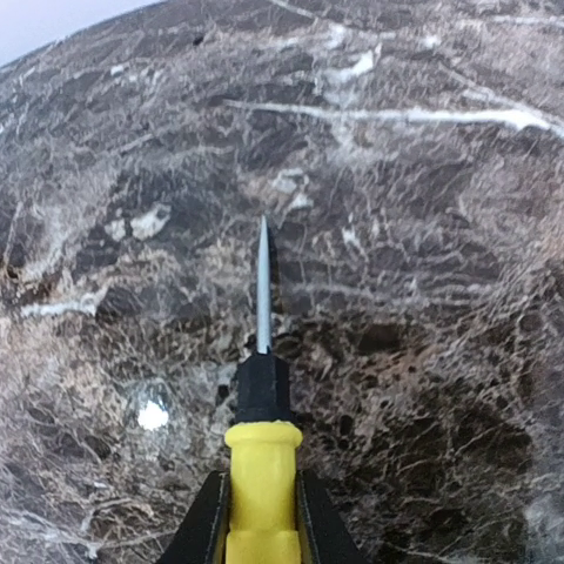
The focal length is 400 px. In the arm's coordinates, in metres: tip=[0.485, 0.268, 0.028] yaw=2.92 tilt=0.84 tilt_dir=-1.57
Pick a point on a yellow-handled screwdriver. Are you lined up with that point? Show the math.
Yellow-handled screwdriver: pixel (262, 452)
Going straight down, the gripper lands at: (263, 487)
Gap right in the picture ≈ 0.004 m
Gap up in the picture ≈ 0.010 m
Picture right, in the arm's axes = (cos(yaw), sin(yaw)) = (cos(2.92), sin(2.92)) = (-0.976, 0.220)
Picture up, in the arm's axes = (-sin(yaw), cos(yaw)) = (-0.220, -0.976)
Move = gap right × picture right + gap up × picture up = 0.004 × (-0.976, 0.220) + 0.010 × (-0.220, -0.976) = (-0.006, -0.009) m
Goal = tip + move = (0.485, 0.268) + (-0.006, -0.009) = (0.479, 0.259) m
Distance to move = √((-0.006)² + (-0.009)²) = 0.011 m
Lined up (within 0.02 m)? 0.011 < 0.02, so yes
